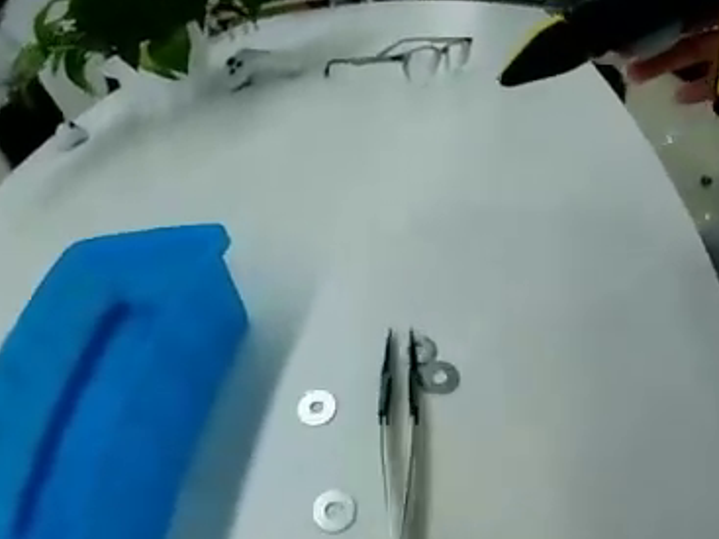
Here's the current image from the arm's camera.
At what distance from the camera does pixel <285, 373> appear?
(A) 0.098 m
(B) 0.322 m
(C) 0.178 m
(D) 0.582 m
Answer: C
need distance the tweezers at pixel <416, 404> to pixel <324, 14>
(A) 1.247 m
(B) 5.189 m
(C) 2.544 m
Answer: A
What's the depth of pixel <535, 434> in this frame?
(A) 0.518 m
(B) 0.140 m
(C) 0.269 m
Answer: B
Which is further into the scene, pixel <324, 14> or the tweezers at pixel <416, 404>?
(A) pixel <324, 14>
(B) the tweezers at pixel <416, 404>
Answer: A
